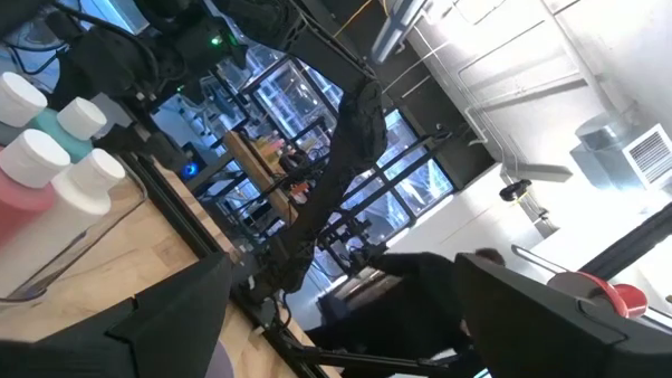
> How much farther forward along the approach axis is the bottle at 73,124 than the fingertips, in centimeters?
That'd be 18.2 cm.
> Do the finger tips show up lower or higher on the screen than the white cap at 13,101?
In the 2D image, the finger tips appear lower than the white cap at 13,101.
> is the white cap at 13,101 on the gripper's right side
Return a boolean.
False
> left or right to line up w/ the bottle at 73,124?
Hmm, left.
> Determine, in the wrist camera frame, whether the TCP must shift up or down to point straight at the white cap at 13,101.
Looks like up.
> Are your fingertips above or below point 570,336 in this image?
In the image, the fingertips are above point 570,336.
